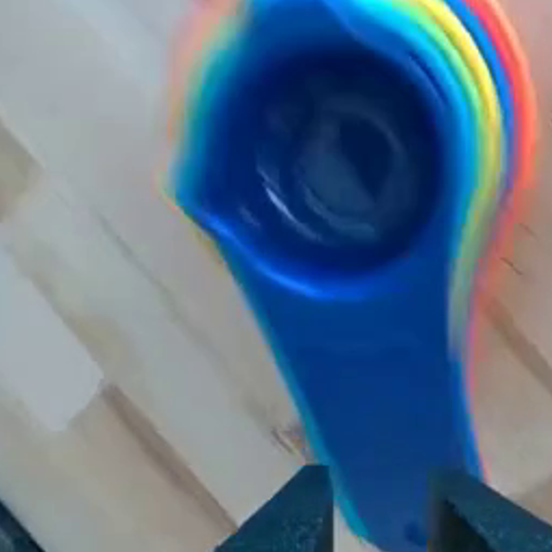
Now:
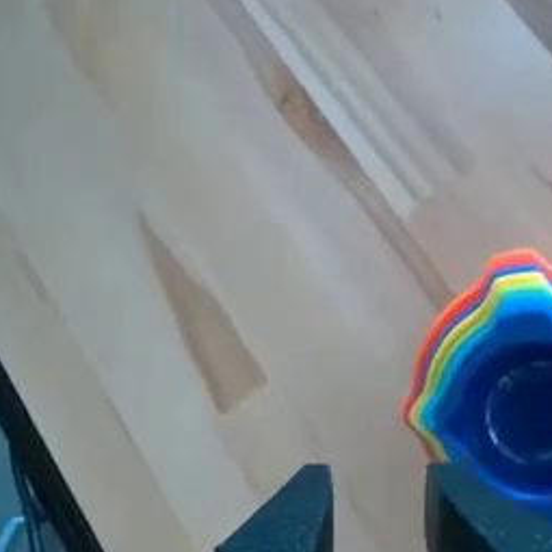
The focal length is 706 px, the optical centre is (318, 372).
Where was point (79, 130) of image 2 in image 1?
out of view
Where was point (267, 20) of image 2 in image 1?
out of view
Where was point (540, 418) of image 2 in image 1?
[337, 169]
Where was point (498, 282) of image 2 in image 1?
out of view
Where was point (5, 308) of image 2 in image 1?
out of view
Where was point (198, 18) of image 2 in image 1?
out of view
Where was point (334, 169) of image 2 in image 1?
out of view
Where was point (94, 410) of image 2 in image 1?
out of view
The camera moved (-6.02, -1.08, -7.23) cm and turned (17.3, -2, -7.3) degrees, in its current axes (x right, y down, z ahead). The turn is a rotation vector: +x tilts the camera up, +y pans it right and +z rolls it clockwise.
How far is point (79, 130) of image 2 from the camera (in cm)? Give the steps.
Same point in image 1: out of view, so can't triangulate
Depth by eye ≈ 37.6 cm
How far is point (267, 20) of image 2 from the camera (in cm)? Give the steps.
Same point in image 1: out of view, so can't triangulate
Depth by eye ≈ 33.2 cm
